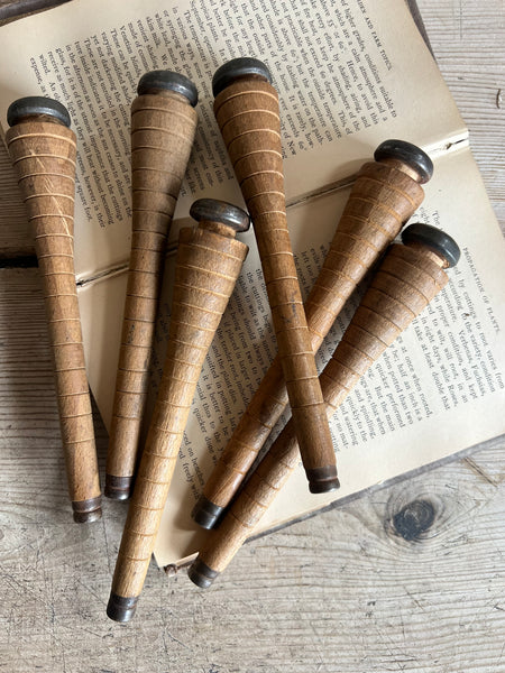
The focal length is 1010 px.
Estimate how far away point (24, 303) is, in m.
0.54
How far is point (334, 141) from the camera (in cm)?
53.3
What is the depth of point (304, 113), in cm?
53.6
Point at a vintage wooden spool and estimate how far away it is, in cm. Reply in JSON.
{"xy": [276, 254], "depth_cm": 47.2}
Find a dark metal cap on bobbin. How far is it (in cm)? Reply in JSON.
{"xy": [37, 109], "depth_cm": 48.3}
